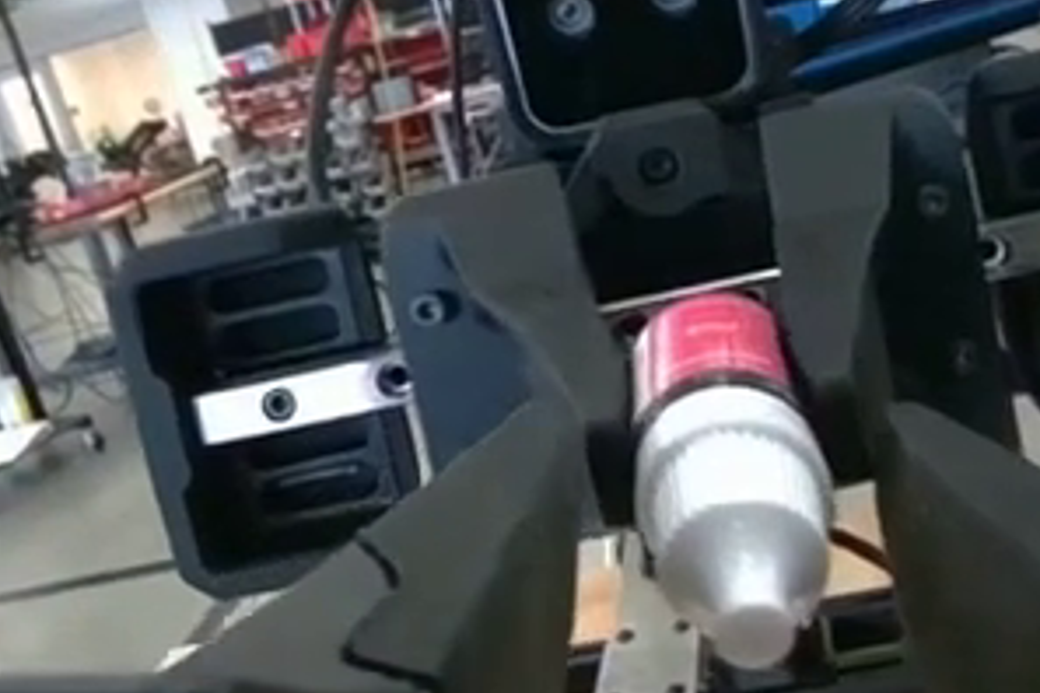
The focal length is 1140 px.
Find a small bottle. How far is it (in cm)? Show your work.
Position in the image: (737, 484)
Edges: (639, 481), (828, 481)
Apparent size = 828 - 639 = 189 px
Actual size ≈ 1.7 cm
Distance = focal length · actual size / apparent size = 1140 · 1.7 / 189 = 10.3 cm
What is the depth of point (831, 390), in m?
0.111
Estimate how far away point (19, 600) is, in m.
3.024
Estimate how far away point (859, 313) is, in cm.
12.7
